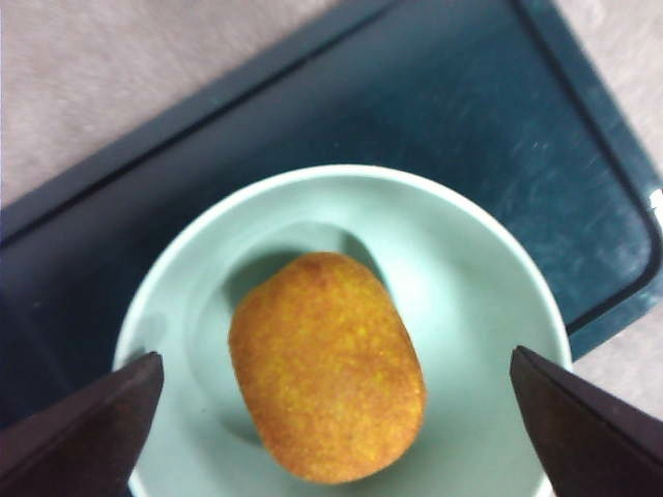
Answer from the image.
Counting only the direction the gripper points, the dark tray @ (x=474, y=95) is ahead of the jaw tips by 9 centimetres.
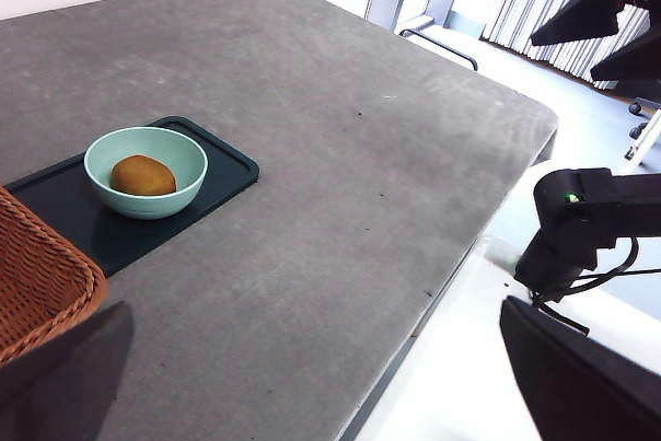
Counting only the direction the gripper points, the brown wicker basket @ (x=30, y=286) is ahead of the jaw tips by 26 centimetres.
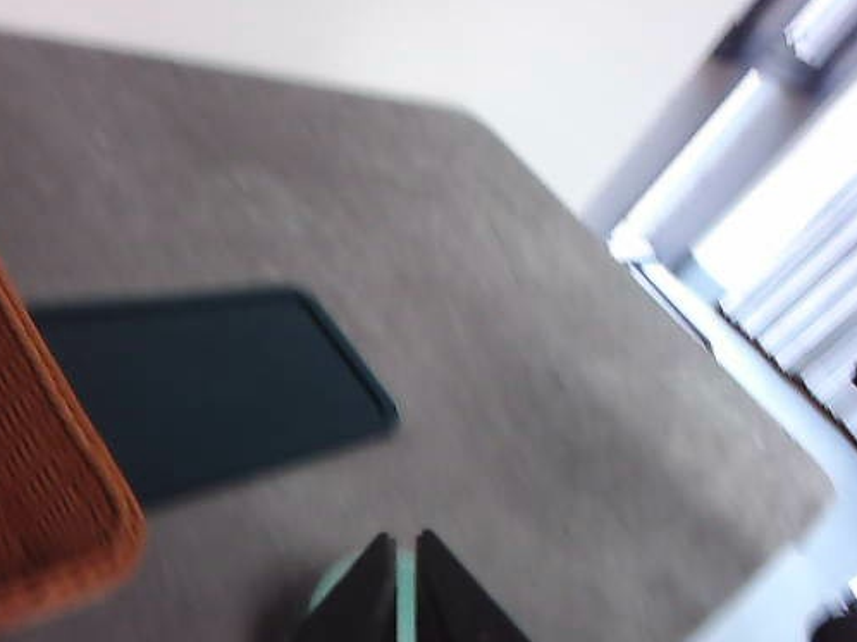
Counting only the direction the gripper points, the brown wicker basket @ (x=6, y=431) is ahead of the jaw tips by 26 centimetres.
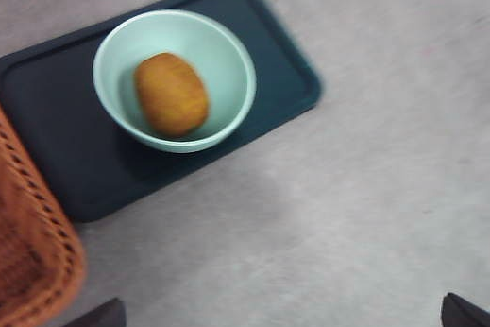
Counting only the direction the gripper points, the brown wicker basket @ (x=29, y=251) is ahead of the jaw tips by 18 centimetres.
